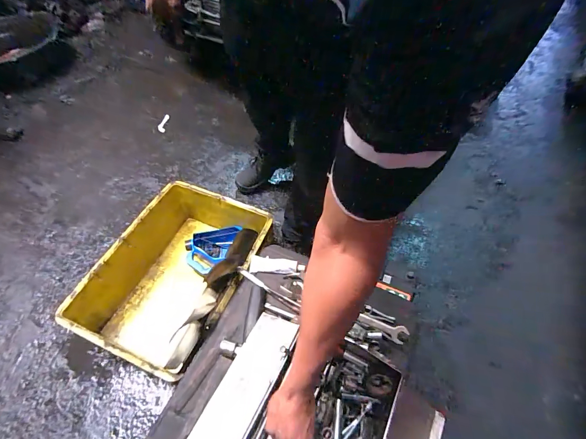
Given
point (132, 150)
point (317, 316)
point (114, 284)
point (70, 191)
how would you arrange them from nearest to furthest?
point (317, 316) → point (114, 284) → point (70, 191) → point (132, 150)

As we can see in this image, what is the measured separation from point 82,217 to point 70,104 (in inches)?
35.65

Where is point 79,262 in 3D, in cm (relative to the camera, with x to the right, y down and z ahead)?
(-80.7, 16.3, 119.3)

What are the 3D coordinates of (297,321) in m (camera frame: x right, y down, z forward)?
(0.010, 0.223, 0.690)

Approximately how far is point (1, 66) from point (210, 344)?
7.422 ft

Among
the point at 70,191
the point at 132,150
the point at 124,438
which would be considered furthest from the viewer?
the point at 132,150

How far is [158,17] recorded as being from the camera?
192.2 cm

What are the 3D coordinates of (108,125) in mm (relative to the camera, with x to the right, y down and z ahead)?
(-990, -506, 1695)

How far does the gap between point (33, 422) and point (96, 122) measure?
141.8cm

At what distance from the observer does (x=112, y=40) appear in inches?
77.67

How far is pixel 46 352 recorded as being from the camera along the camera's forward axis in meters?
1.001

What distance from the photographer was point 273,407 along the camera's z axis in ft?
1.582

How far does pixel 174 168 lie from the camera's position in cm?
145.2

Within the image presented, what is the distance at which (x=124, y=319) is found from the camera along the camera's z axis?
3.466 ft

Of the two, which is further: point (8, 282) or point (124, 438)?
point (8, 282)

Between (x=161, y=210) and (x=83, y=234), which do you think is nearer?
(x=161, y=210)

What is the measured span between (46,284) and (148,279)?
37.7 cm

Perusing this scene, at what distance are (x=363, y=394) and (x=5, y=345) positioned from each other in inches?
44.94

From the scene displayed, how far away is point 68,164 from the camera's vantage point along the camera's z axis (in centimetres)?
149.2

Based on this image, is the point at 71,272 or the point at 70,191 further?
the point at 70,191

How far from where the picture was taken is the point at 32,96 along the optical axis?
6.078ft

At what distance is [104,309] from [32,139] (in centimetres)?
120.0

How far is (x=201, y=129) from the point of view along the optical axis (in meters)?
1.605
